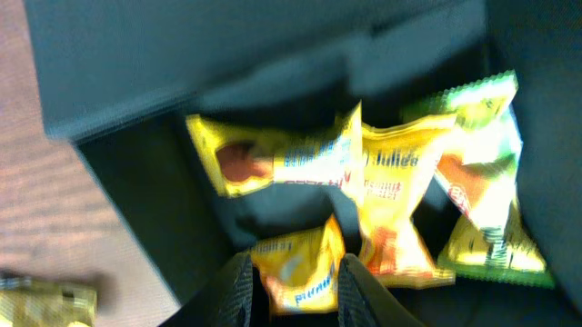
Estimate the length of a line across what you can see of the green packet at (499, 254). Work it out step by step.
Actual span ≈ 4.5 cm
Edges: (458, 273), (532, 240)
Apparent span = √((532 − 458)² + (273 − 240)²) = 81 px
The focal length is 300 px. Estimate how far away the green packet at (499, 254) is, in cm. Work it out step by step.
Depth = focal length × actual span / apparent span = 300 × 4.5 / 81 = 16.7 cm
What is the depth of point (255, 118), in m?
0.185
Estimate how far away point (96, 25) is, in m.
0.107
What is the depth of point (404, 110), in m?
0.174
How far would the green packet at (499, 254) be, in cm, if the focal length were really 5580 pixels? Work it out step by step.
Depth = focal length × actual span / apparent span = 5580 × 4.5 / 81 = 310.0 cm
